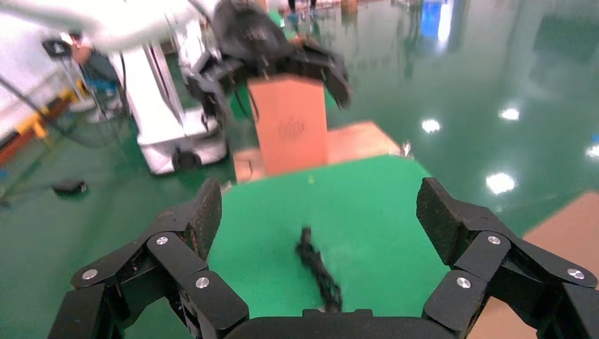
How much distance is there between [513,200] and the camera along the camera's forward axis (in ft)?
2.02

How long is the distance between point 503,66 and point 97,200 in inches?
54.11

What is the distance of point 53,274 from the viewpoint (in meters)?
0.59

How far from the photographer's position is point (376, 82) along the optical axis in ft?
3.63

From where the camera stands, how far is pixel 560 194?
62.2cm

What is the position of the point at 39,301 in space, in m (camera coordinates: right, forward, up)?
(-0.466, 0.542, -0.228)

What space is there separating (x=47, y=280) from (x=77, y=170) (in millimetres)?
409

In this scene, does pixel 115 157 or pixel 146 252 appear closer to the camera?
pixel 146 252

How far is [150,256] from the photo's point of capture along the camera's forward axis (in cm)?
9.9

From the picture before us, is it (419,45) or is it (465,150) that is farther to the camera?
(419,45)

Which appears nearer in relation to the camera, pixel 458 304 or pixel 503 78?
pixel 458 304

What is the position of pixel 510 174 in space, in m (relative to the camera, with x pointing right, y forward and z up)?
(0.464, 0.679, -0.002)

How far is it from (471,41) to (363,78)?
0.58 m

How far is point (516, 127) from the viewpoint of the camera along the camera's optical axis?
0.82 metres

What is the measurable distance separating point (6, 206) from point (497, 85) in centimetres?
145.8

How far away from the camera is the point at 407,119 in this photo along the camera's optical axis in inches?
35.12

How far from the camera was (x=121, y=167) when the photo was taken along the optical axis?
34.90 inches

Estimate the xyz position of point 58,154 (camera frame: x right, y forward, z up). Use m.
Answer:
(-0.770, 0.965, 0.059)

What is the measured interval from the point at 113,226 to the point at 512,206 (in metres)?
0.85

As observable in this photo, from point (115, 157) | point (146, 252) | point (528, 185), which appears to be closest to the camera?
point (146, 252)

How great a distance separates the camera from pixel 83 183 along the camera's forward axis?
823 millimetres

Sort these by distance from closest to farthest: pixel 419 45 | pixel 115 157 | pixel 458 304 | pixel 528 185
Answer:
pixel 458 304, pixel 528 185, pixel 115 157, pixel 419 45

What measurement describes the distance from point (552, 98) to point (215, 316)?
1.18 m
